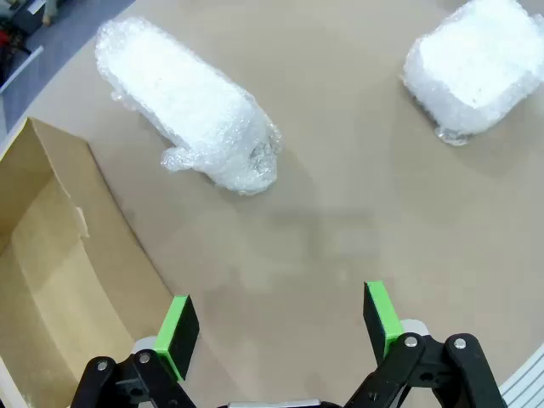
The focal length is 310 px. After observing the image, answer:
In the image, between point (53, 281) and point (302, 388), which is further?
point (53, 281)

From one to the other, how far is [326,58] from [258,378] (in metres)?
0.293

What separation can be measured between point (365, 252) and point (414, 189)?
0.218ft

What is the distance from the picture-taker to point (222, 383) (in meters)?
0.243

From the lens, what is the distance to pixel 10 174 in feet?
0.731

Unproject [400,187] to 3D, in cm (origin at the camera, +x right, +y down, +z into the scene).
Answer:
(10.3, -1.8, 23.9)

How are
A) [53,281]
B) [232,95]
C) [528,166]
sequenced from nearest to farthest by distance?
1. [232,95]
2. [528,166]
3. [53,281]

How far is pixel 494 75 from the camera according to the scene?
0.583ft

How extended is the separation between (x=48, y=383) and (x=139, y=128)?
29.5cm

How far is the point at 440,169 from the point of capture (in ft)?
0.771

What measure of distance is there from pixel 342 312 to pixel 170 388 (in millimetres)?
181

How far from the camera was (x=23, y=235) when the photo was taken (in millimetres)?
292

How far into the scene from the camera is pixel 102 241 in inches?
8.46

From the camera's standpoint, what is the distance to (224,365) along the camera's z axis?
0.245 meters

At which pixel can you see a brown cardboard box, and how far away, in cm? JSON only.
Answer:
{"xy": [51, 280], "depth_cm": 28.0}

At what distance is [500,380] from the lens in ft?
0.668

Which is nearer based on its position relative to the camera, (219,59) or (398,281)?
(398,281)

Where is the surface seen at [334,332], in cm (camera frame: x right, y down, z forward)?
(4.8, 10.1, 23.5)
